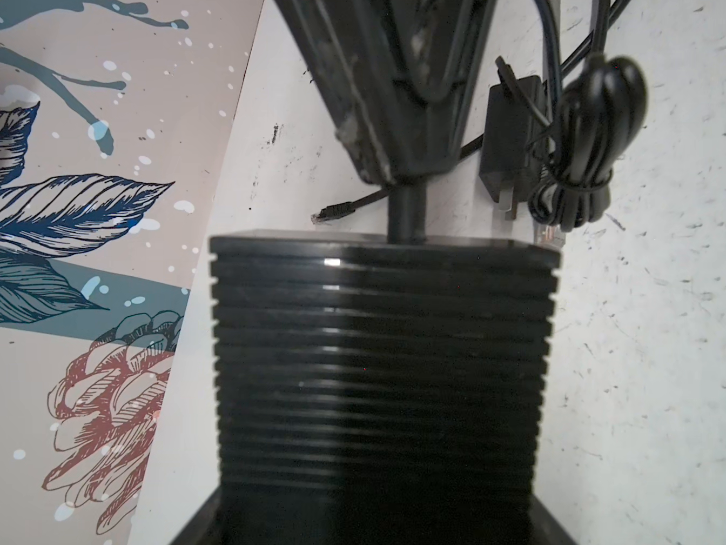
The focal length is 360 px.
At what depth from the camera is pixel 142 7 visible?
1.765ft

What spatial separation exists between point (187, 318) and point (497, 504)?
497 mm

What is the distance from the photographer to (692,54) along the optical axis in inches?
6.65

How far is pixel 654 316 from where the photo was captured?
15.1cm

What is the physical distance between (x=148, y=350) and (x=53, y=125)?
0.945ft

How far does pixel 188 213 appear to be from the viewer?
1.837ft

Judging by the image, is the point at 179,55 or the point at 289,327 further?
the point at 179,55

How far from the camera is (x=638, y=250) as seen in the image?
0.162 meters

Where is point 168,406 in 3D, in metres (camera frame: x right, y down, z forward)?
(-0.245, 0.159, 0.459)

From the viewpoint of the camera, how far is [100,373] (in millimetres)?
471

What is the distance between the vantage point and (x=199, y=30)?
0.593 metres

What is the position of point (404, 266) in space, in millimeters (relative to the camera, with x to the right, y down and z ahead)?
(8, -1, 67)

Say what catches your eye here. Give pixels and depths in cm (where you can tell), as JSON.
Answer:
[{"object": "plug", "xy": [337, 211], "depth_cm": 30.6}, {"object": "bundled cord", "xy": [593, 135]}, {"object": "small black adapter", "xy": [511, 135], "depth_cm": 19.6}, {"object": "switch", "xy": [379, 359], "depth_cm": 6.9}]

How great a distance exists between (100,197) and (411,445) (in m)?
0.564

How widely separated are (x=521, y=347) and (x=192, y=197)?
0.589m

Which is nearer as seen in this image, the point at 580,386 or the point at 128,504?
the point at 580,386

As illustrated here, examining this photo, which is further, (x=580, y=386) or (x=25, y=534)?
(x=25, y=534)

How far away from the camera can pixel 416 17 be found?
0.062 metres
